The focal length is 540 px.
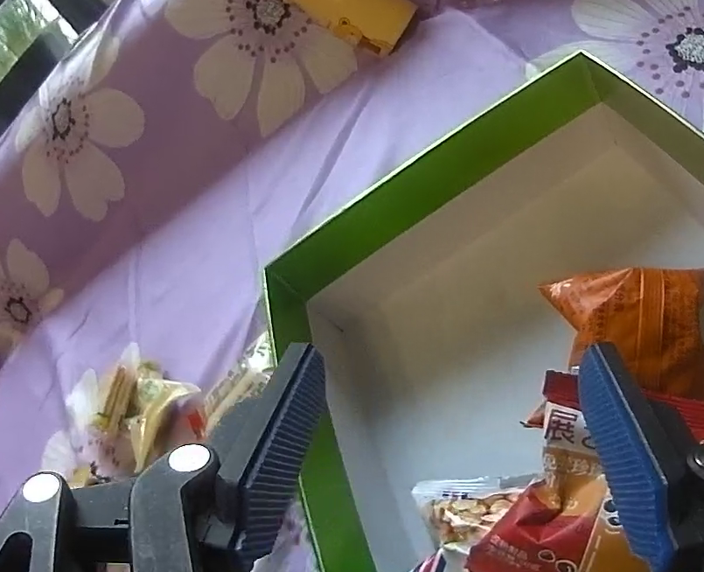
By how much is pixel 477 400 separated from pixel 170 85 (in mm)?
489

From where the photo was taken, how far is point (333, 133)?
1.486ft

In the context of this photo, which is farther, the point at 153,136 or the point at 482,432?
the point at 153,136

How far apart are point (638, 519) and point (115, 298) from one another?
573 mm

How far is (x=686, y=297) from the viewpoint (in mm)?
163

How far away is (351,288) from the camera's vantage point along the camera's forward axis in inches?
11.85

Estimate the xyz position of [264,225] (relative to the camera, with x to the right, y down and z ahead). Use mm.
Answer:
(-73, -49, 443)

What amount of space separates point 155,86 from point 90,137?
0.111 metres

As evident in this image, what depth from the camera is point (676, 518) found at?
6.3 cm

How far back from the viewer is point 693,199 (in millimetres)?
209

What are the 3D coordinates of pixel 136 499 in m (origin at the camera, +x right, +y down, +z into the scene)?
(-0.034, 0.033, 0.073)

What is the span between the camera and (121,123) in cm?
57.8

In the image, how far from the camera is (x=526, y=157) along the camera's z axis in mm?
265

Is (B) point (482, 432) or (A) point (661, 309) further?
(B) point (482, 432)

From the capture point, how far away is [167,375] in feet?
1.387

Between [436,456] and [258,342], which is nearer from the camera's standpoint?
[436,456]

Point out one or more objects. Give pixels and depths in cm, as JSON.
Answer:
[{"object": "orange packet", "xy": [643, 324], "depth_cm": 16.5}, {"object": "red snack packet", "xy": [547, 552], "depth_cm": 14.3}]

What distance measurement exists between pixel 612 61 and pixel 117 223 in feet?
1.907
